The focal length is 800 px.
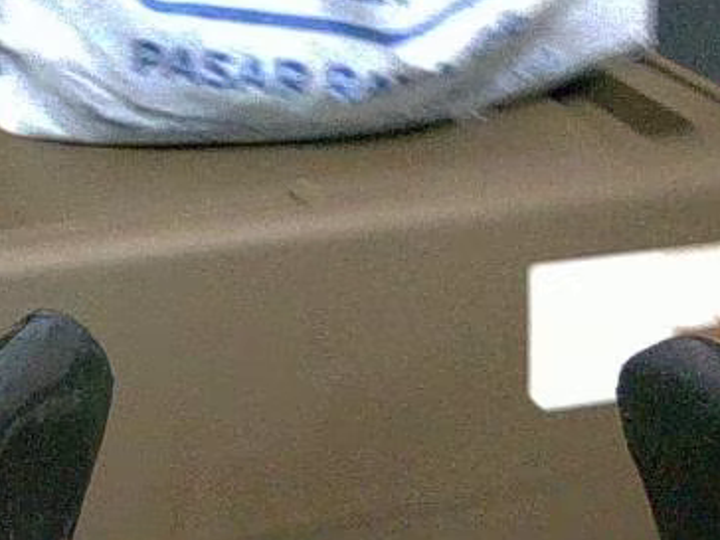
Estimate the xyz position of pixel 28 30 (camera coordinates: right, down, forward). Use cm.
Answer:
(-12.4, -8.9, 29.5)

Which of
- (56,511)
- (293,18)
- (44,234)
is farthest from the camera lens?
(293,18)

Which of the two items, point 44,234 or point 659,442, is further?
point 44,234

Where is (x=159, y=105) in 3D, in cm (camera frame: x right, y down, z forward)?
(-7.6, -6.2, 30.2)

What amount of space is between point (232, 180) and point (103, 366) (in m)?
0.203

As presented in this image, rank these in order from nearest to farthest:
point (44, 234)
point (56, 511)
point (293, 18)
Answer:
1. point (56, 511)
2. point (44, 234)
3. point (293, 18)

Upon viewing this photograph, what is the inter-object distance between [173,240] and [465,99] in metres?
0.143

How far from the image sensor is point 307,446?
0.263 m

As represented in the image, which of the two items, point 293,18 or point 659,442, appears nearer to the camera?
point 659,442

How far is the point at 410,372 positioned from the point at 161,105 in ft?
0.453

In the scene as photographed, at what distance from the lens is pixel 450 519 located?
286mm

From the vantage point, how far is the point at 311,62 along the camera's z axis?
0.295m

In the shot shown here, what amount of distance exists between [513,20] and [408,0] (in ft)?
0.143

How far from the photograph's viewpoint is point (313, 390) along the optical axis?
257mm

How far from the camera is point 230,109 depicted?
30.4 centimetres

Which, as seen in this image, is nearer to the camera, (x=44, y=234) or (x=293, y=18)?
(x=44, y=234)

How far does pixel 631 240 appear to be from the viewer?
0.874 feet

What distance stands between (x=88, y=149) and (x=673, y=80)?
0.249 meters

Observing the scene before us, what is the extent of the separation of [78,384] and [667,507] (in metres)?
0.069

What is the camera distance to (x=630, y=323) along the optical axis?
0.895 ft

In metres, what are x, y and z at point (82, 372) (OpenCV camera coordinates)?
(-0.032, 0.012, 0.089)

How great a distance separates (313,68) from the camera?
11.68 inches

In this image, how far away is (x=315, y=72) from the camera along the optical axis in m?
0.297
